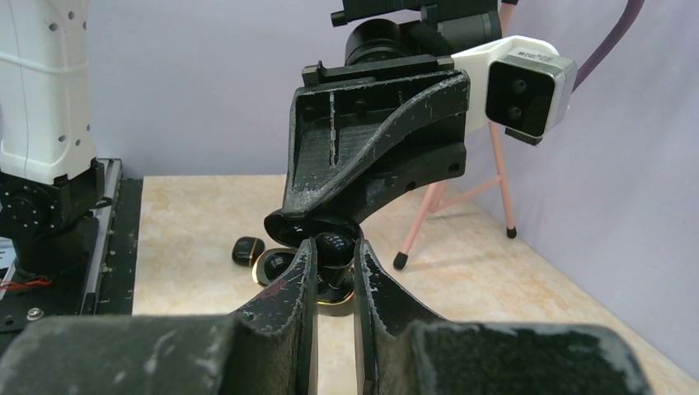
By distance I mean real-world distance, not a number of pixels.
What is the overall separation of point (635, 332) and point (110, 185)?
90.7cm

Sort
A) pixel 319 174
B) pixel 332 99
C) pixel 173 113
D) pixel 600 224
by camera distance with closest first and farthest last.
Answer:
pixel 319 174
pixel 332 99
pixel 600 224
pixel 173 113

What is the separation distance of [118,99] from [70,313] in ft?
1.35

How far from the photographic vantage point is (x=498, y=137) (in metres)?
0.66

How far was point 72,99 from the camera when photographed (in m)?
0.34

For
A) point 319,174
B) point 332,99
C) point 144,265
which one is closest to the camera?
point 319,174

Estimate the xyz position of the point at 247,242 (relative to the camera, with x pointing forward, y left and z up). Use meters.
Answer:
(0.526, 0.151, -0.063)

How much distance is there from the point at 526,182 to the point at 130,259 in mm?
730

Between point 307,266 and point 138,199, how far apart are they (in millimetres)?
613

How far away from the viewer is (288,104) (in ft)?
2.51

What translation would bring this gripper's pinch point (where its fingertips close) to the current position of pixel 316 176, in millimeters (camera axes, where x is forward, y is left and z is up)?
(30, 13, 32)

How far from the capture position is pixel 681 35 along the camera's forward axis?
1.685 ft

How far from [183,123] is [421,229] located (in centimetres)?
51.6

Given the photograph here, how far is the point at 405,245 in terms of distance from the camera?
58.5 cm

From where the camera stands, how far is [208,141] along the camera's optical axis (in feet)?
2.43

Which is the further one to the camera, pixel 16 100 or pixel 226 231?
pixel 226 231

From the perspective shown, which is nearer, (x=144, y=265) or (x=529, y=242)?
(x=144, y=265)

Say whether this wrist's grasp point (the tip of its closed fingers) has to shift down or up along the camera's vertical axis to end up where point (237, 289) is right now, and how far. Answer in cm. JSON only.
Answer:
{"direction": "down", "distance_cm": 9.9}

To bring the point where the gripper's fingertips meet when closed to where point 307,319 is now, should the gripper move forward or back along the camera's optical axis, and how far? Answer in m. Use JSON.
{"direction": "back", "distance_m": 0.076}

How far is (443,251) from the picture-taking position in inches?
25.83

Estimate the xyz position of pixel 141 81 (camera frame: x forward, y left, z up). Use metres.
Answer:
(0.638, 0.377, 0.214)

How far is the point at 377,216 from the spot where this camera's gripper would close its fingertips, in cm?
56.8

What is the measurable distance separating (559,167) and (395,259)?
376 mm

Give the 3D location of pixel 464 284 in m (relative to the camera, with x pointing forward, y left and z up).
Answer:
(0.582, -0.188, -0.138)

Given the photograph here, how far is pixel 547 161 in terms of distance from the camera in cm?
70.3

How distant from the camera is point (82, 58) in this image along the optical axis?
33.2 cm

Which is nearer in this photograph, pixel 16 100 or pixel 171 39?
pixel 16 100
